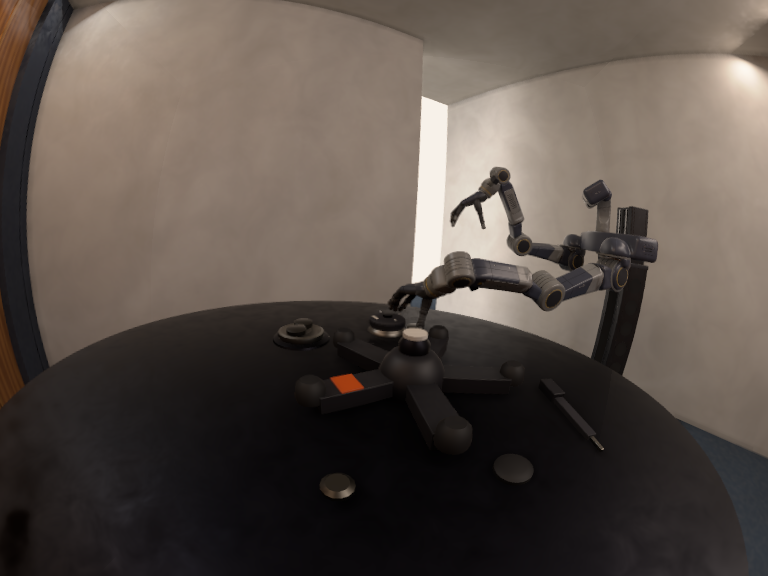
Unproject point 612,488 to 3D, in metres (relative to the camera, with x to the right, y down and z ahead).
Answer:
(0.300, 0.263, 0.243)

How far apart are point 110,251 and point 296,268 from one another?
1.194 m

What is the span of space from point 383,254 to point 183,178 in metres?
1.408

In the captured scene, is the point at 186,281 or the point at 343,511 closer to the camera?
the point at 343,511

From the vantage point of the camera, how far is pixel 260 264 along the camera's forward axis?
1677 millimetres

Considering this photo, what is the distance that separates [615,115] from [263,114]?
254.7 cm

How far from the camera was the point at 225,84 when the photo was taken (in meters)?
1.295

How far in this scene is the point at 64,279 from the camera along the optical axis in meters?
1.025

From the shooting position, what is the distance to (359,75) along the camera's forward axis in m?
1.680

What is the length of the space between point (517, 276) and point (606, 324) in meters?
0.711

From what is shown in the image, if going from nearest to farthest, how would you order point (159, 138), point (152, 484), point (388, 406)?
point (152, 484), point (388, 406), point (159, 138)

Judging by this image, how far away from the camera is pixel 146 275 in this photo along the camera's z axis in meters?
1.329

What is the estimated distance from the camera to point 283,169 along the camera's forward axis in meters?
1.616

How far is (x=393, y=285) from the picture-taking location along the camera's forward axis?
2182mm

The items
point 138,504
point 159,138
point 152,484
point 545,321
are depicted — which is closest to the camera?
point 138,504

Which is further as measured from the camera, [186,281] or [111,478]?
[186,281]

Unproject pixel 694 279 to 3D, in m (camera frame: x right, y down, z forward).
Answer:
(2.084, -0.057, 1.208)

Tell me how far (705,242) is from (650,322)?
71.7cm

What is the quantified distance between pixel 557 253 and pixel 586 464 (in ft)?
3.383

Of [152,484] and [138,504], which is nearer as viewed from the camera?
[138,504]

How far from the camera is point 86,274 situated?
111.1 centimetres

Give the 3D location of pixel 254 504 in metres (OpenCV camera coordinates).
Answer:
(-0.143, 0.239, 0.245)

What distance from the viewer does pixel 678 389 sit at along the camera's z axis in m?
1.278
